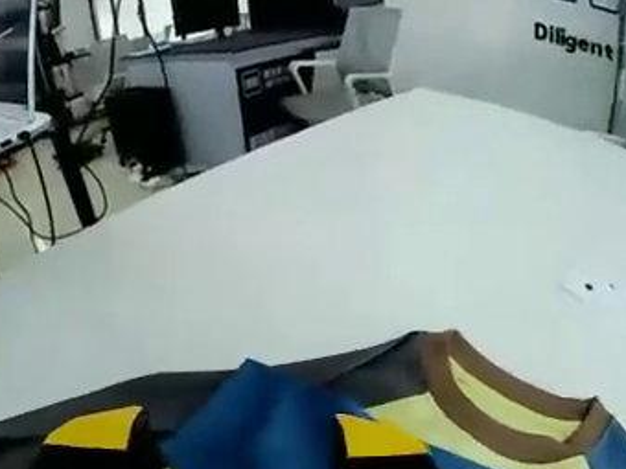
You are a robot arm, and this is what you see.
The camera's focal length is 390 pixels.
<question>The surface at (227, 30) closer than 4 m to the lens? Answer yes or no.</question>
<answer>Yes</answer>
<question>how far between the surface at (444, 411) and the surface at (45, 398)
Report lengths in metres. Answer in a sentence.</question>
<answer>The surface at (45, 398) lies at a distance from the surface at (444, 411) of about 0.27 m.</answer>
<question>For the surface at (444, 411) and the surface at (139, 98), which is farther from the camera? Answer in a sentence.</question>
<answer>Of the surface at (444, 411) and the surface at (139, 98), the one with the larger depth is the surface at (139, 98).</answer>
<question>Is the surface at (45, 398) more in the foreground than the surface at (231, 195)? Answer yes or no.</question>
<answer>Yes</answer>
